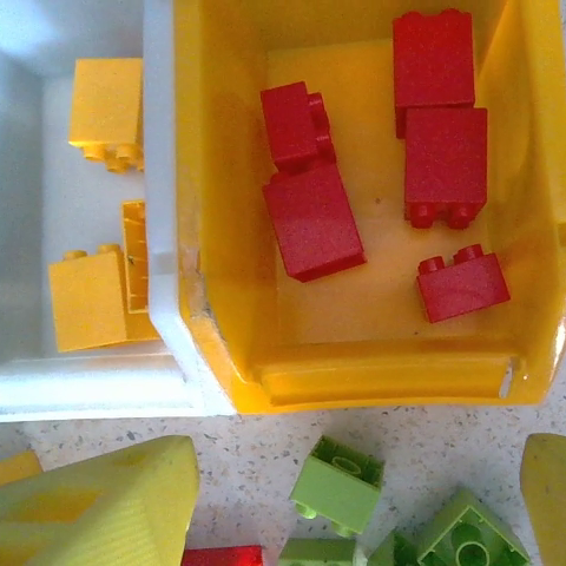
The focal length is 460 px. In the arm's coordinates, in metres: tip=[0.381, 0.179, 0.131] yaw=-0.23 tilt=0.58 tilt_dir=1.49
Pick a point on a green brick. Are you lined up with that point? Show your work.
Green brick: pixel (339, 486)
Spot straight below the gripper: (380, 404)
Error right in the image ≈ -0.017 m
Error up in the image ≈ -0.032 m
Image right, in the arm's axes = (cos(yaw), sin(yaw)) = (cos(-0.23), sin(-0.23)) = (0.974, -0.228)
Image up, in the arm's axes = (-sin(yaw), cos(yaw)) = (0.228, 0.974)
Move = error right * image right + error up * image up = -0.017 * (0.974, -0.228) + (-0.032) * (0.228, 0.974) = (-0.024, -0.027) m
Goal = tip + move = (0.381, 0.179) + (-0.024, -0.027) = (0.357, 0.152) m
Length of the move = sqrt((-0.024)^2 + (-0.027)^2) = 0.036 m
Lined up (within 0.02 m)? 0.036 >= 0.02, so no
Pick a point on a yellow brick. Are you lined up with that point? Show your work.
Yellow brick: pixel (107, 91)
Spot straight below the gripper: (380, 404)
Error right in the image ≈ -0.114 m
Error up in the image ≈ 0.132 m
Image right, in the arm's axes = (cos(yaw), sin(yaw)) = (cos(-0.23), sin(-0.23)) = (0.974, -0.228)
Image up, in the arm's axes = (-sin(yaw), cos(yaw)) = (0.228, 0.974)
Move = error right * image right + error up * image up = -0.114 * (0.974, -0.228) + 0.132 * (0.228, 0.974) = (-0.081, 0.155) m
Goal = tip + move = (0.381, 0.179) + (-0.081, 0.155) = (0.300, 0.334) m
Length of the move = sqrt((-0.081)^2 + 0.155^2) = 0.175 m
Lined up (within 0.02 m)? 0.175 >= 0.02, so no
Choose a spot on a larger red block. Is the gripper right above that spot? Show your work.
Larger red block: pixel (433, 46)
Spot straight below the gripper: (380, 404)
Error right in the image ≈ 0.025 m
Error up in the image ≈ 0.140 m
Image right, in the arm's axes = (cos(yaw), sin(yaw)) = (cos(-0.23), sin(-0.23)) = (0.974, -0.228)
Image up, in the arm's axes = (-sin(yaw), cos(yaw)) = (0.228, 0.974)
Move = error right * image right + error up * image up = 0.025 * (0.974, -0.228) + 0.140 * (0.228, 0.974) = (0.056, 0.131) m
Goal = tip + move = (0.381, 0.179) + (0.056, 0.131) = (0.437, 0.310) m
Length of the move = sqrt(0.056^2 + 0.131^2) = 0.142 m
Lined up (within 0.02 m)? 0.142 >= 0.02, so no
